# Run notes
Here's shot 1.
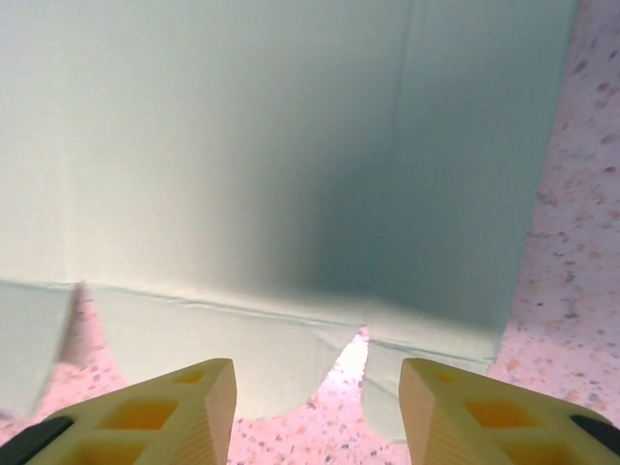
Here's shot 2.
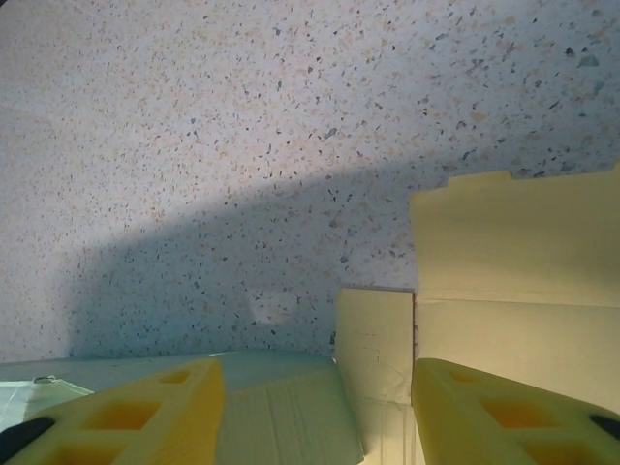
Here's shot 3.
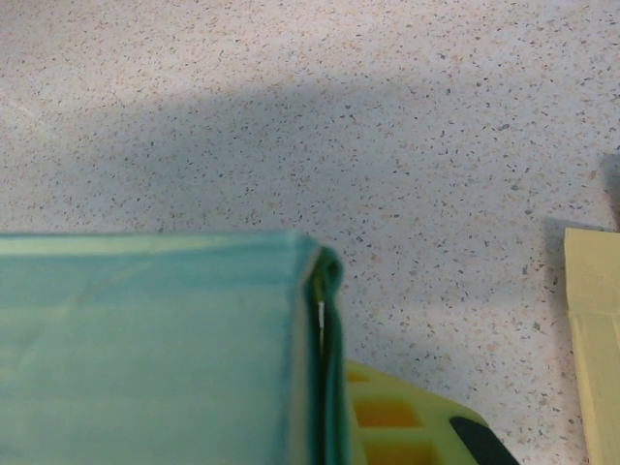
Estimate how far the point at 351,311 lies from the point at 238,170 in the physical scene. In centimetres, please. 13.8 cm
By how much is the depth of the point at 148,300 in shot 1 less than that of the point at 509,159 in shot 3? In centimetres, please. 10.8 cm
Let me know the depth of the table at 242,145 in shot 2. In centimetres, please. 21.7 cm
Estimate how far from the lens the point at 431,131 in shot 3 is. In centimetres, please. 26.1 cm
